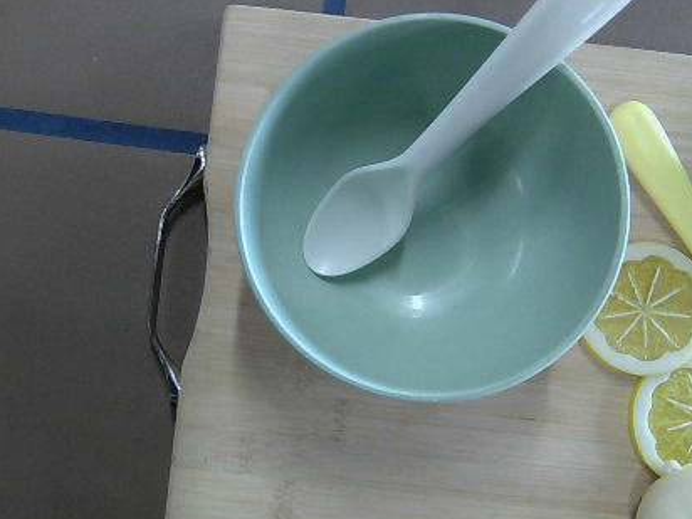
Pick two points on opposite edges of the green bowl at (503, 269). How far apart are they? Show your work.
Real span ≈ 13.6 cm
Opposite edges: (268, 107), (597, 313)
Span in pixels = sqrt((597 - 268)^2 + (313 - 107)^2) = 388 px
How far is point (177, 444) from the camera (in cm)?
34.4
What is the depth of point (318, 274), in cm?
32.0
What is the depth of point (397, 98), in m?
0.31
